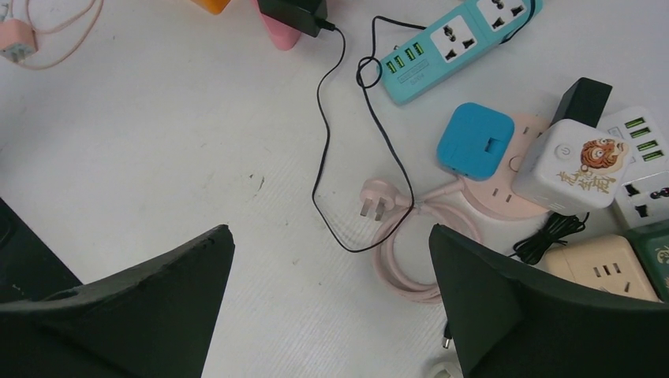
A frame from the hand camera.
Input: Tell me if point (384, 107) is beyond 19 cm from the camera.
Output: Yes
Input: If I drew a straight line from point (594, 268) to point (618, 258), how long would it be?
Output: Roughly 1.7 cm.
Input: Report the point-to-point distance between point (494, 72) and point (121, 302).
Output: Approximately 39.5 cm.
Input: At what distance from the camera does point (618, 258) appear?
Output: Depth: 25.4 cm.
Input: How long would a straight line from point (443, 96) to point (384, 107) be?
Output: My estimate is 6.5 cm.
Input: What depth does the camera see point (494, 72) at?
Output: Roughly 36.4 cm.
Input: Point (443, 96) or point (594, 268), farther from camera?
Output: Point (443, 96), by depth.
